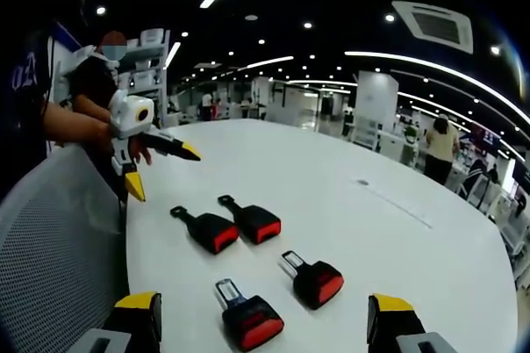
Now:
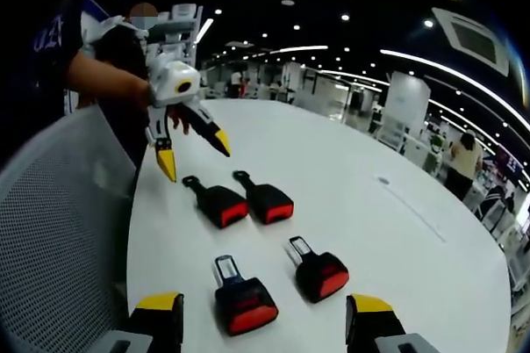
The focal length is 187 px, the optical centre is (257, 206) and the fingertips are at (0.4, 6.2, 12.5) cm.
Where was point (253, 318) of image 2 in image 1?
[261, 332]
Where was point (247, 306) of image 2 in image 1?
[253, 322]
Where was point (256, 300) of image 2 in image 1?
[261, 316]
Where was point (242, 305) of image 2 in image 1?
[249, 322]
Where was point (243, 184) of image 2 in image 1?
[229, 209]
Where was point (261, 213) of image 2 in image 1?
[251, 234]
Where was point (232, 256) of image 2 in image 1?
[231, 279]
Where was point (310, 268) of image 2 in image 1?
[305, 278]
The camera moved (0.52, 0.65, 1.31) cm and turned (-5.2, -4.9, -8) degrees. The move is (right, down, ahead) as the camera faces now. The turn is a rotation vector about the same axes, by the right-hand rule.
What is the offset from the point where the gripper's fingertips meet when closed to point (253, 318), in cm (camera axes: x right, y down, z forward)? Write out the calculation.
Match in image 1: (261, 332)
Lens distortion: too large to triangulate
Depth ≈ 14.4 cm
Right of the camera ≈ -0.4 cm
Down from the camera ≈ 9.9 cm
Offset = (right, down, depth) - fingertips = (-0.4, 9.9, 14.4) - (0.4, 6.2, 12.5) = (-0.8, 3.7, 1.9) cm
Between the fingers? no
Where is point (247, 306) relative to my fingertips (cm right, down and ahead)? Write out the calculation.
Match in image 1: (253, 322)
Lens distortion: too large to triangulate
Depth ≈ 14.8 cm
Right of the camera ≈ -1.0 cm
Down from the camera ≈ 8.9 cm
Offset = (right, down, depth) - fingertips = (-1.0, 8.9, 14.8) - (0.4, 6.2, 12.5) = (-1.4, 2.7, 2.3) cm
Between the fingers? no
